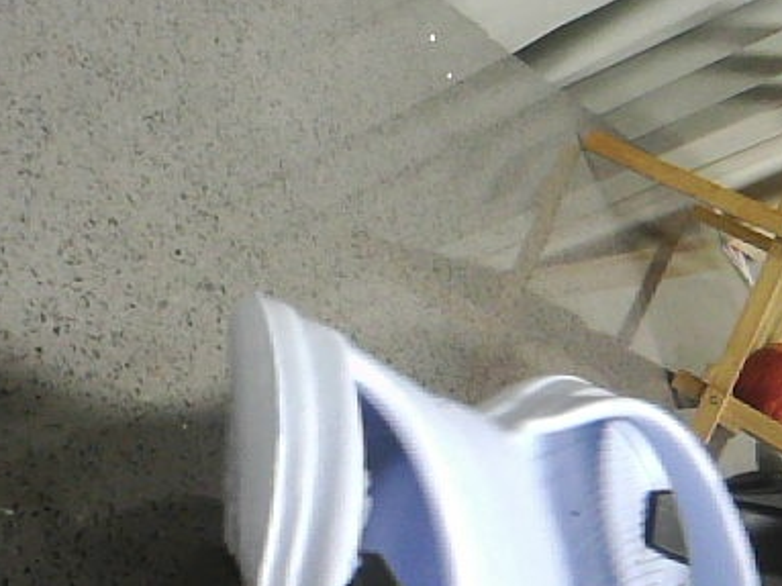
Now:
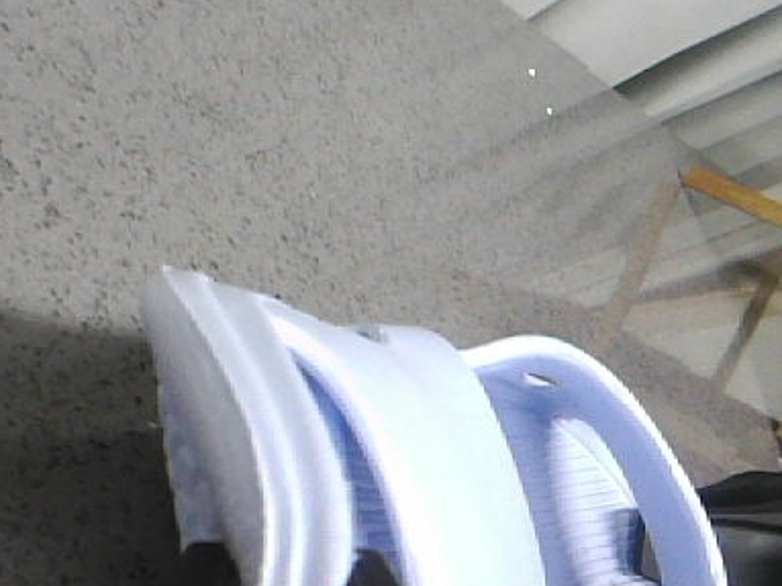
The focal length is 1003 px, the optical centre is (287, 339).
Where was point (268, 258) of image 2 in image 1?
[168, 215]
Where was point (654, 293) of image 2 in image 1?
[558, 254]
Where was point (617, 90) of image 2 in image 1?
[517, 57]
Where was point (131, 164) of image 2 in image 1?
[28, 123]
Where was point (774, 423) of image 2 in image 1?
[669, 375]
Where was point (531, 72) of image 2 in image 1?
[432, 38]
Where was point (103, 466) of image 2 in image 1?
[4, 411]
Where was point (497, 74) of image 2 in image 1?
[397, 40]
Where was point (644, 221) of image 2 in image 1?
[544, 183]
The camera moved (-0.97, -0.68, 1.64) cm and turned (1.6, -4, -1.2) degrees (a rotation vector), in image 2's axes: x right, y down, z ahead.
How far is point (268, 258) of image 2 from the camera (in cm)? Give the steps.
Match in image 1: (168, 215)
Lens distortion: small
With the camera's turn undone = (168, 215) rotated by (-1.6, 4, 1.2) degrees = (241, 242)
Shift in x = 241 - 268 = -27 px
Pixels from centre = 241 - 287 = -46 px
Depth = (focal length * move right - pixels from centre * move ahead) / shift = (1003 * (-0.97) - (-46) * 1.64) / (-27) = (-972.91 - (-75.44)) / (-27) = -897.47 / (-27) = 33.2 cm
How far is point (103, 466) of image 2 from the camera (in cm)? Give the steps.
Match in image 1: (4, 411)
Lens distortion: small
With the camera's turn undone = (4, 411) rotated by (-1.6, 4, 1.2) degrees = (76, 433)
Shift in y = 433 - 466 = -33 px
Pixels from centre = 433 - 339 = 94 px
Depth = (focal length * move down - pixels from centre * move ahead) / shift = (1003 * (-0.68) - 94 * 1.64) / (-33) = (-682.04 - 154.16) / (-33) = -836.2 / (-33) = 25.3 cm
